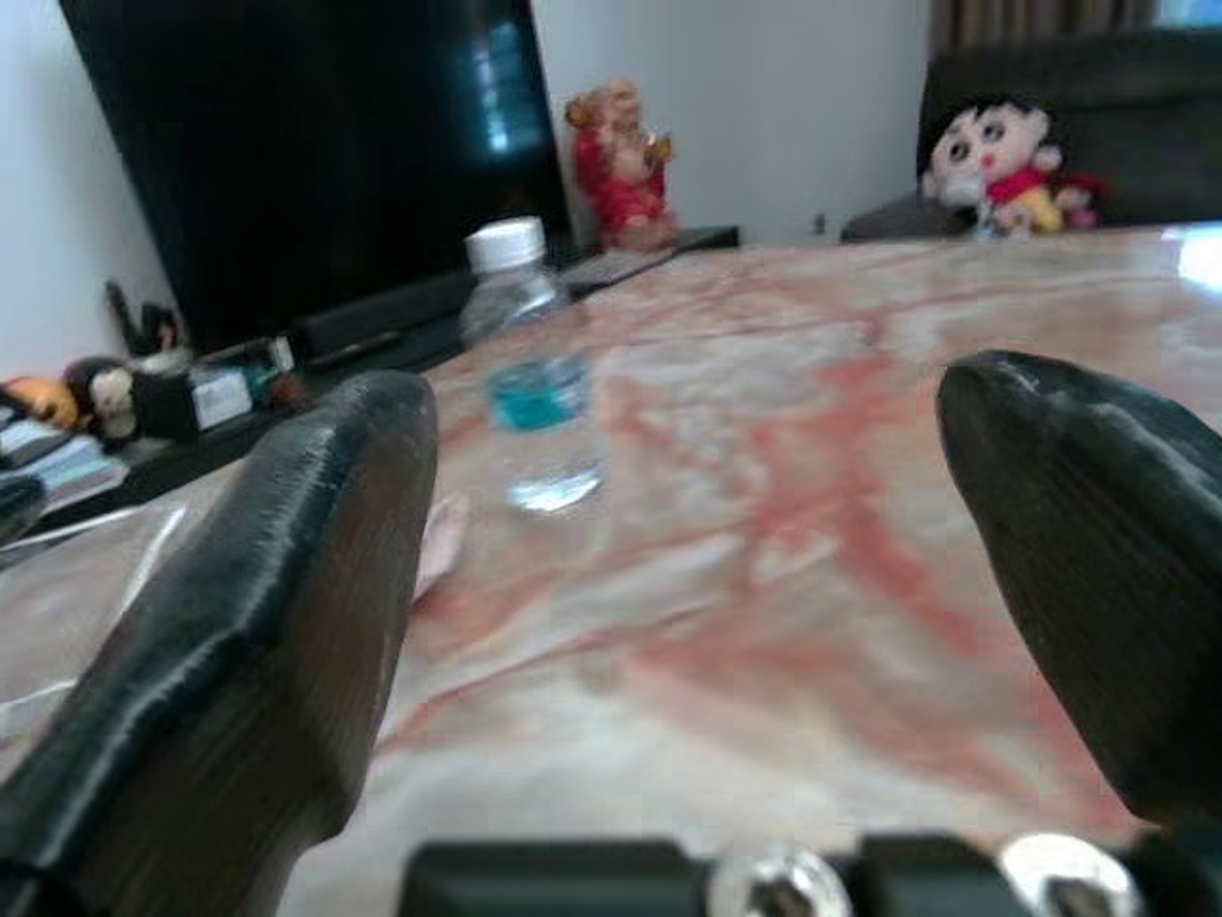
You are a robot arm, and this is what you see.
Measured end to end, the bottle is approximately 139 mm.
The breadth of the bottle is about 50 mm.
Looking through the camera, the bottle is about 361 mm away.
